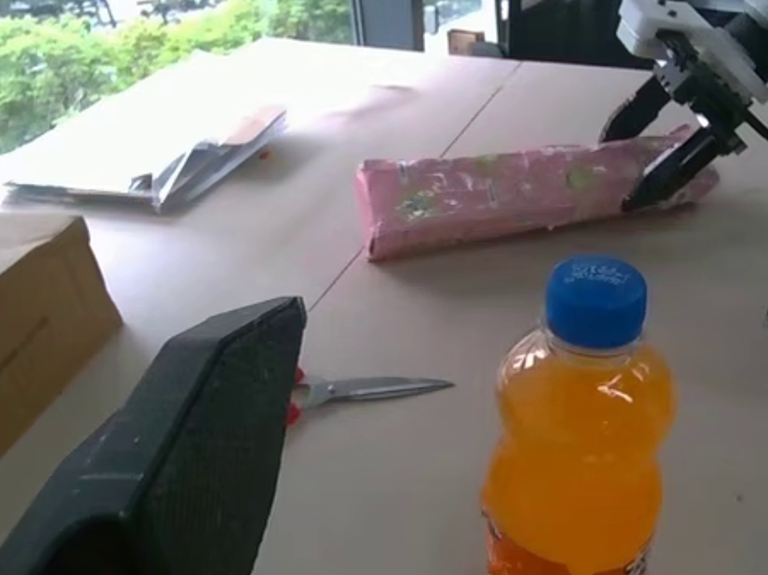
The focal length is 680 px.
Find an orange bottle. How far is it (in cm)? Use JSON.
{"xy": [576, 454], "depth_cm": 19.0}
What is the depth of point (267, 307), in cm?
9.2
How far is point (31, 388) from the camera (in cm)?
34.7
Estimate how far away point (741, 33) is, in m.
0.423
